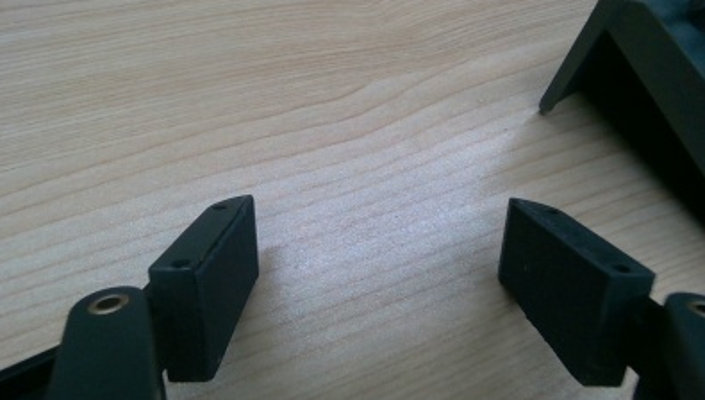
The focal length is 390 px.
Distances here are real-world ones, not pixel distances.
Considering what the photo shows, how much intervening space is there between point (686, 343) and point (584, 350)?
0.017 metres

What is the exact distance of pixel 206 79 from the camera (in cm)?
14.2

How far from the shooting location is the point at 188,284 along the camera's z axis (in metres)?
0.061

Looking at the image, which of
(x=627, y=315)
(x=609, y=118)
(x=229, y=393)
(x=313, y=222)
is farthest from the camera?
(x=609, y=118)

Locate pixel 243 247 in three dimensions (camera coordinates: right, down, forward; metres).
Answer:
(-0.023, 0.010, 0.081)

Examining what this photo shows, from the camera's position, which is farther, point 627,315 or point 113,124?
point 113,124

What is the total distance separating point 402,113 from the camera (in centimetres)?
13.7

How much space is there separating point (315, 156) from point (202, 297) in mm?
72

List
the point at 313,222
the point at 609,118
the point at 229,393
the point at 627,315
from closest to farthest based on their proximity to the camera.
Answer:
1. the point at 627,315
2. the point at 229,393
3. the point at 313,222
4. the point at 609,118

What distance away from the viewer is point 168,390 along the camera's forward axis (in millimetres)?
87

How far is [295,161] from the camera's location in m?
0.126

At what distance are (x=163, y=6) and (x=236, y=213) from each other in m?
0.130

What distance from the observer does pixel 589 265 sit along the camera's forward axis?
6.6cm

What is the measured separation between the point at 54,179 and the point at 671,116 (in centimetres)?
17.5

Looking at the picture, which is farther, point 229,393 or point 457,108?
point 457,108

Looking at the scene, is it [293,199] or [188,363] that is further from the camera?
[293,199]

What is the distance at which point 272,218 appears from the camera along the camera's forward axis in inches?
4.55

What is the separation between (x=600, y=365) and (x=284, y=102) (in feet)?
0.380

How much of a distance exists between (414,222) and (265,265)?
0.150 ft

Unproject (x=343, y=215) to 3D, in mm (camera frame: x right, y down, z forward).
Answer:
(-3, 5, 117)

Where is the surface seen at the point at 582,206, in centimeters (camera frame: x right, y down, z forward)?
(7.1, 0.2, 12.1)

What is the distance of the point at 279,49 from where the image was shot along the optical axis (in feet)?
0.494

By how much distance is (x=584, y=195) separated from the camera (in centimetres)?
12.2
